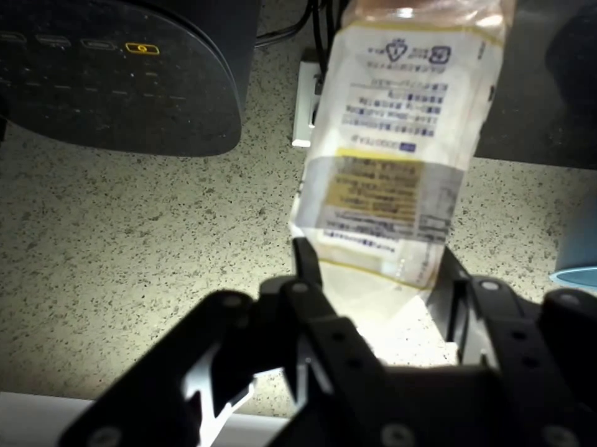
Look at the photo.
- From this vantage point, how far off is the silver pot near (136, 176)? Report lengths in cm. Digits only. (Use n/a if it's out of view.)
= n/a
- Check whether the camera can see a speckled backsplash.
= Yes
- which of point (143, 137) and point (357, 176) does the camera see from farther away
= point (143, 137)
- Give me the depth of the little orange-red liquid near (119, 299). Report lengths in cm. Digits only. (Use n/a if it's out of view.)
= n/a
